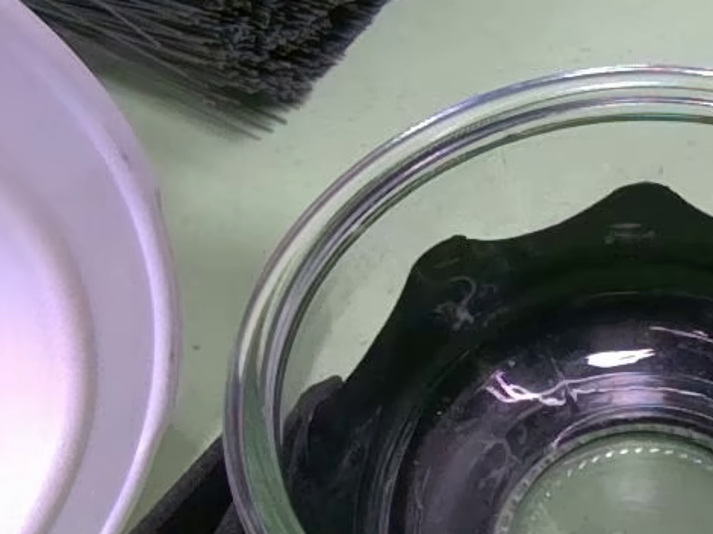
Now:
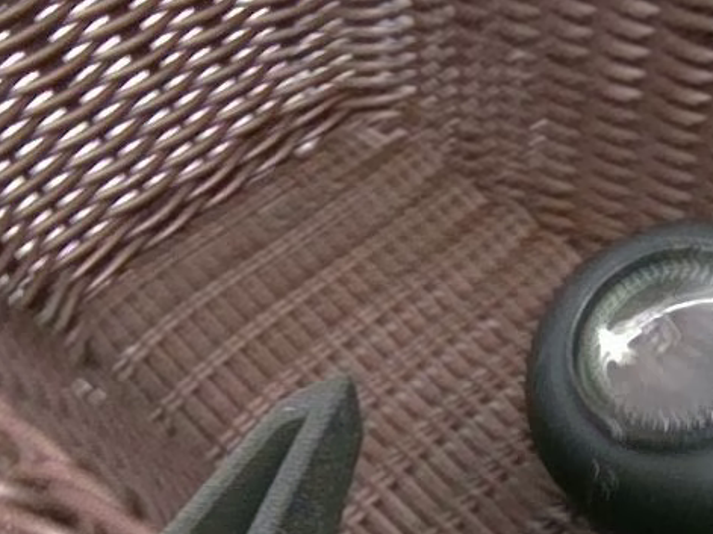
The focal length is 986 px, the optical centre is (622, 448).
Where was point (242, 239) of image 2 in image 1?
out of view
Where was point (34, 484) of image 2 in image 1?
out of view
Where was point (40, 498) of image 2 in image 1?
out of view
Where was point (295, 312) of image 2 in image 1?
out of view
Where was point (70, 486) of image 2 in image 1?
out of view
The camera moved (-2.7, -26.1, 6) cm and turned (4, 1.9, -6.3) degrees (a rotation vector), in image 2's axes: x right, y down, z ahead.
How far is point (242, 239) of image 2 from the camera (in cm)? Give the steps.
Match in image 1: out of view, so can't triangulate
Depth by eye ≈ 29.0 cm
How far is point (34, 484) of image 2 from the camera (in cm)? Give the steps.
Match in image 1: out of view, so can't triangulate
Depth by eye ≈ 14.3 cm
